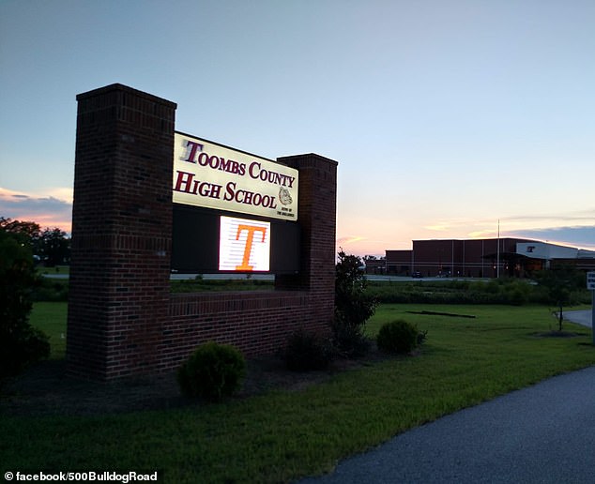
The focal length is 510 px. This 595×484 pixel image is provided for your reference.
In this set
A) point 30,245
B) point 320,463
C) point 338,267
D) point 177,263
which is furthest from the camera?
point 338,267

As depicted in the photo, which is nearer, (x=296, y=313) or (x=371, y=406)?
(x=371, y=406)

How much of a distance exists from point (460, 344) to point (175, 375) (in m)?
8.44

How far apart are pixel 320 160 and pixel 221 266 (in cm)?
435

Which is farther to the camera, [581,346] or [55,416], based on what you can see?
[581,346]

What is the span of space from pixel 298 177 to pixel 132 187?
5251 millimetres

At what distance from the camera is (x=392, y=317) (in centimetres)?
2311

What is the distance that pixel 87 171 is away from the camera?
27.9ft

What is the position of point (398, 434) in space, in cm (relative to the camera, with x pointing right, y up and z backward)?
(117, -224, -592)

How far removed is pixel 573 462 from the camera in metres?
5.22

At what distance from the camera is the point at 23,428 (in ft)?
18.4

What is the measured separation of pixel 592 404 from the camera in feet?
25.4

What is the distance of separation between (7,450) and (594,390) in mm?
8792

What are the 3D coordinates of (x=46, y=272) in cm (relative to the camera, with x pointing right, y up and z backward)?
(-2728, -331, -5538)

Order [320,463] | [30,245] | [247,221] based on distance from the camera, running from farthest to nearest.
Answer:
[247,221] > [30,245] > [320,463]

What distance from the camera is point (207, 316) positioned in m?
9.77

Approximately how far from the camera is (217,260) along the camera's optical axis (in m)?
10.2

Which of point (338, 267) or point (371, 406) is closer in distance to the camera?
point (371, 406)

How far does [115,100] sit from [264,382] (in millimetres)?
5244

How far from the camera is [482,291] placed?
124 ft

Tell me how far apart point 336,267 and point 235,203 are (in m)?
4.57

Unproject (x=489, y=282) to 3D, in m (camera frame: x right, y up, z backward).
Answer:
(15.27, -3.25, -40.53)

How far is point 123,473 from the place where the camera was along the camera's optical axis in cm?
449
